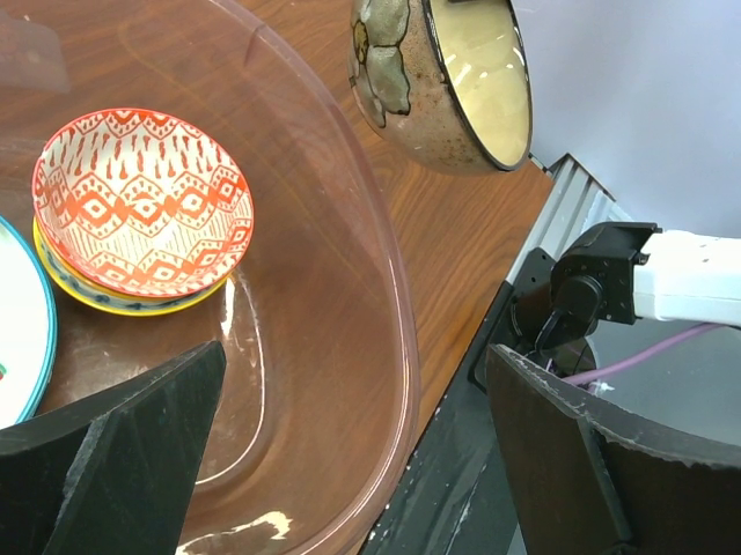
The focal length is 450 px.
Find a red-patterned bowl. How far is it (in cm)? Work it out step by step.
Pixel: (139, 202)
Edges: (142, 109), (142, 315)
Size in the image = 315 - 109 = 206 px
True size ≈ 12.5 cm
Depth = focal length · true size / size in the image = 450 · 12.5 / 206 = 27.3 cm
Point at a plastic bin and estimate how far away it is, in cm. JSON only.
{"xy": [388, 289], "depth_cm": 23.6}
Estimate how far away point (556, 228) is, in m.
0.574
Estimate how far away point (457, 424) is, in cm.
40.1
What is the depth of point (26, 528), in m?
0.065
